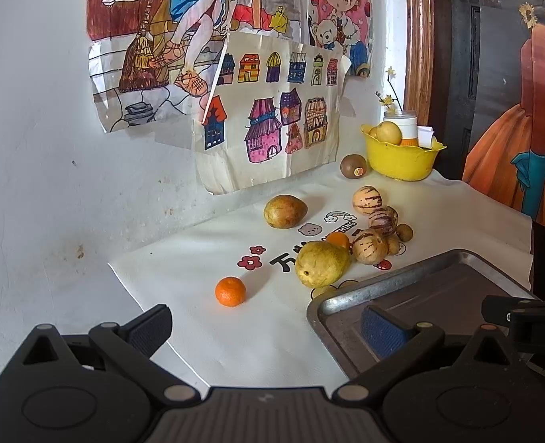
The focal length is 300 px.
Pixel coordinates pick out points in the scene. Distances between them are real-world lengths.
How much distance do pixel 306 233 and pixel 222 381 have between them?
0.275 meters

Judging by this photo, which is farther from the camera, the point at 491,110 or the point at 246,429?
the point at 491,110

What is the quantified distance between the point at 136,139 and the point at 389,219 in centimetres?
37.6

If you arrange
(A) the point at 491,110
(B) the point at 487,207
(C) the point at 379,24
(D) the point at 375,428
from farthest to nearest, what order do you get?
1. (A) the point at 491,110
2. (C) the point at 379,24
3. (B) the point at 487,207
4. (D) the point at 375,428

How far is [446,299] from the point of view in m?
0.320

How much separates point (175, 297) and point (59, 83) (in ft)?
0.965

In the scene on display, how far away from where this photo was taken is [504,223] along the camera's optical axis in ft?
1.619

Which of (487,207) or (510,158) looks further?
(510,158)

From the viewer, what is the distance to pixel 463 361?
62 millimetres

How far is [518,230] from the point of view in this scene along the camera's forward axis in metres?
0.470

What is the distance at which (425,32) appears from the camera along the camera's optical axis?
57.5 centimetres

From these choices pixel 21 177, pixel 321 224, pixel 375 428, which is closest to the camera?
pixel 375 428

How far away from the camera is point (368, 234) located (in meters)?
0.371

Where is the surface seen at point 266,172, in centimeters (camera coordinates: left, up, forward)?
(1.1, 8.8, 52.6)

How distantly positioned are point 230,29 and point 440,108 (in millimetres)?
748

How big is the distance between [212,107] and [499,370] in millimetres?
439

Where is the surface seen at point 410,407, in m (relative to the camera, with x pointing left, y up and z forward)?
(-0.030, -0.039, 0.049)

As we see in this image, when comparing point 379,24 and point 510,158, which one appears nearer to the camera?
point 379,24

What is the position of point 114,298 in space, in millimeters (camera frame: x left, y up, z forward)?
(241, -115, 393)

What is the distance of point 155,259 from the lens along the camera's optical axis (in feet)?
1.256

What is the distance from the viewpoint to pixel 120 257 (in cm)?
38.0

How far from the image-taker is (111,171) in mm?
342

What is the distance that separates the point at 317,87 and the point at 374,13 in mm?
327
